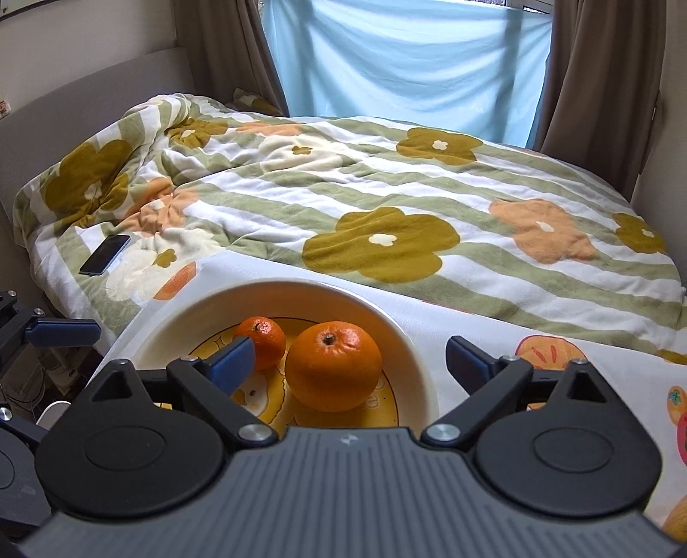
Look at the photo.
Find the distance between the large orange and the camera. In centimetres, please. 16.7
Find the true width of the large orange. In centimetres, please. 5.6
